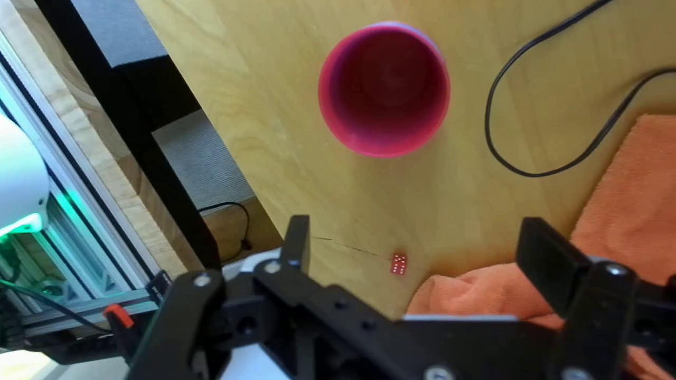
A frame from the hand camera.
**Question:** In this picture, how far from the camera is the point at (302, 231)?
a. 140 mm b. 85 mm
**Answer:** a.

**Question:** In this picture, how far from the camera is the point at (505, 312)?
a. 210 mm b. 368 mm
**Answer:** b.

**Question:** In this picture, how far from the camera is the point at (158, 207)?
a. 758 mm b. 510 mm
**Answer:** b.

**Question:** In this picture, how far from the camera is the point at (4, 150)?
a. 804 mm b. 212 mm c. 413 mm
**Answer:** c.

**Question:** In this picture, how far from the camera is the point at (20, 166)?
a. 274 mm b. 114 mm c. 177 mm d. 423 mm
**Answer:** d.

